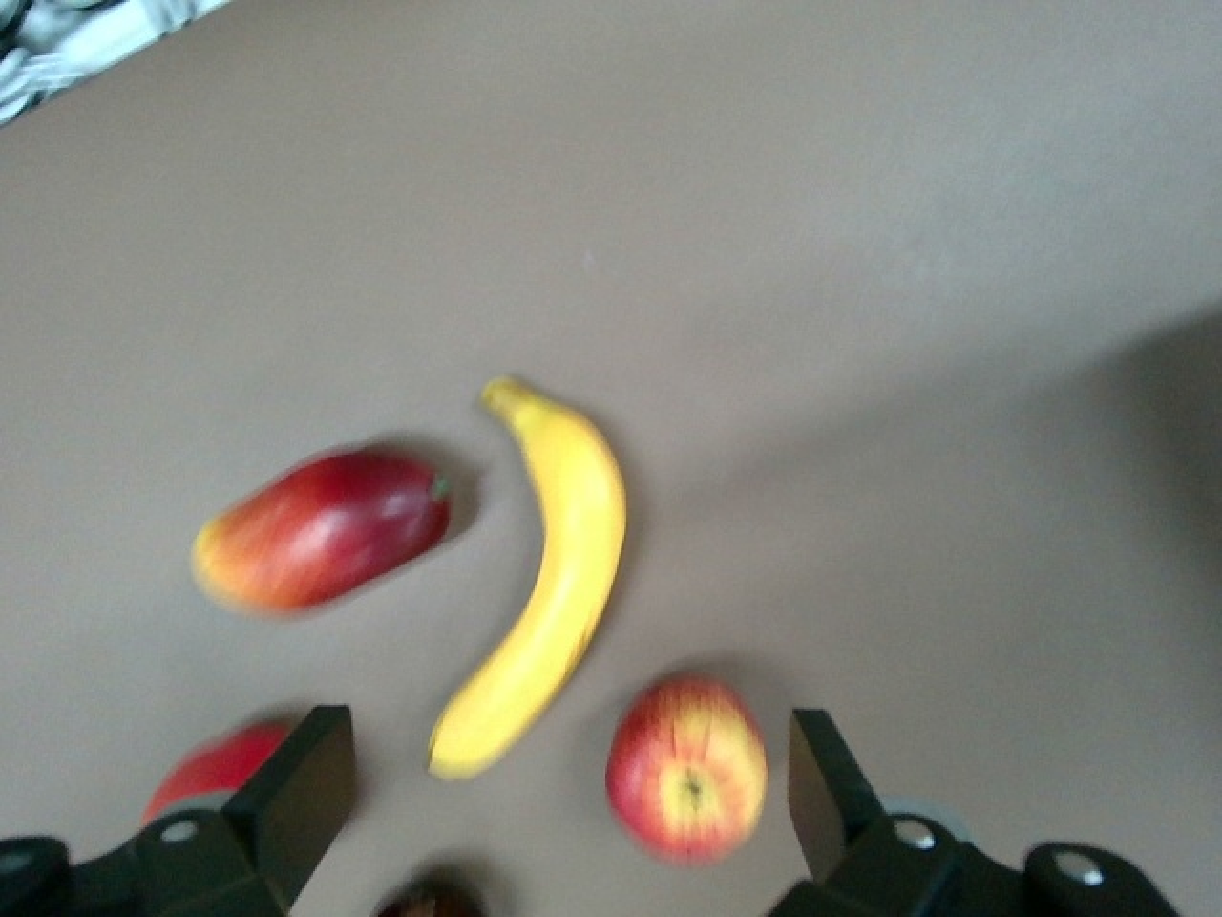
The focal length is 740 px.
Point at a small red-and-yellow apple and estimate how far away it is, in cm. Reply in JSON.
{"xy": [684, 765], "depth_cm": 31.3}
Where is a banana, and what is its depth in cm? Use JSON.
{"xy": [510, 688], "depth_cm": 34.2}
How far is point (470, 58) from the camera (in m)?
0.35
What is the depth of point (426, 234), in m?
0.36
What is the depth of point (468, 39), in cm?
35.3
